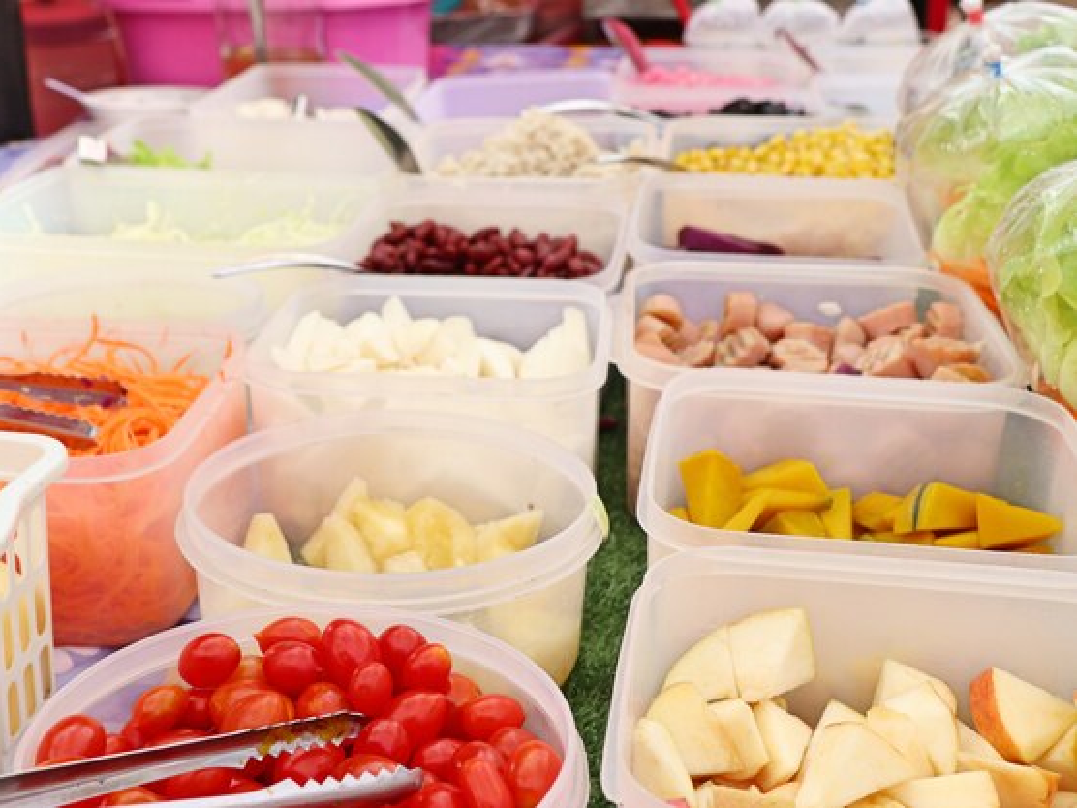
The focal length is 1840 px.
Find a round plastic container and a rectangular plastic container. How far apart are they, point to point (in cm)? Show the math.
Round plastic container: at (401, 475), depth: about 87.7 cm
Rectangular plastic container: at (128, 196), depth: about 124.0 cm
Offset in the image plane: about 26.3 cm
Depth offset = 124.0 - 87.7 = 36.3 cm
Straight-line distance = sqrt(offset in the image plane^2 + depth offset^2) = sqrt(26.3^2 + 36.3^2) = 44.8 cm
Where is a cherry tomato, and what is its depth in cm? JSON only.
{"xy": [258, 712], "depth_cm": 68.4}
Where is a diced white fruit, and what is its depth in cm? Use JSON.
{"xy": [694, 731], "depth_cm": 70.8}
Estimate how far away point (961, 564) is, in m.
0.752
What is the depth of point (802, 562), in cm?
75.4
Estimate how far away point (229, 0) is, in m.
1.642
